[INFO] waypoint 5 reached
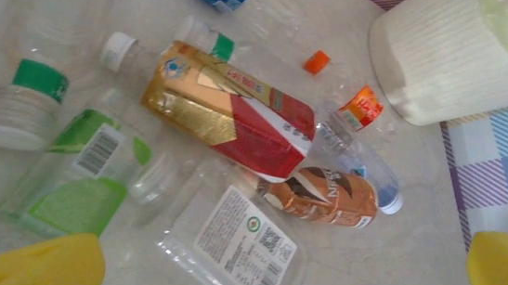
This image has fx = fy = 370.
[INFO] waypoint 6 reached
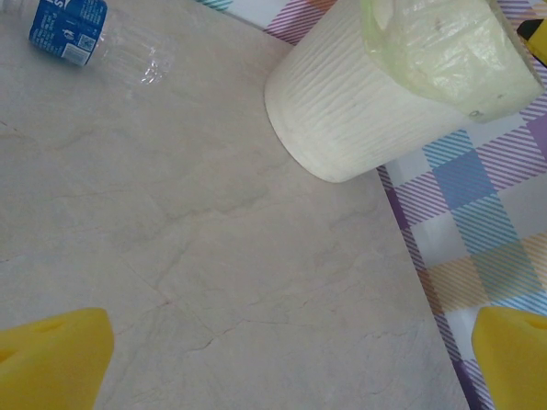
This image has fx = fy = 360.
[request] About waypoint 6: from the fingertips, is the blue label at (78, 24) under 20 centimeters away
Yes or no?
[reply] no
